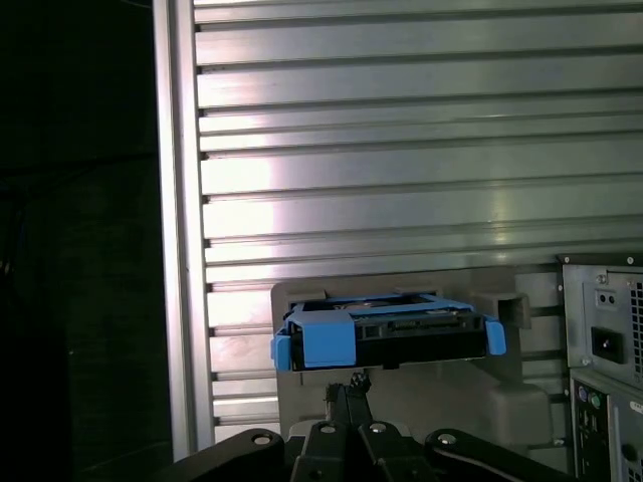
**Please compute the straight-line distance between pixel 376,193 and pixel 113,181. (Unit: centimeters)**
105.6

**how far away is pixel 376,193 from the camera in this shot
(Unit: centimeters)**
36.2

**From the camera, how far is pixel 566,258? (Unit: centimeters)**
34.4

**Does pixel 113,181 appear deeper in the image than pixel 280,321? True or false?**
True

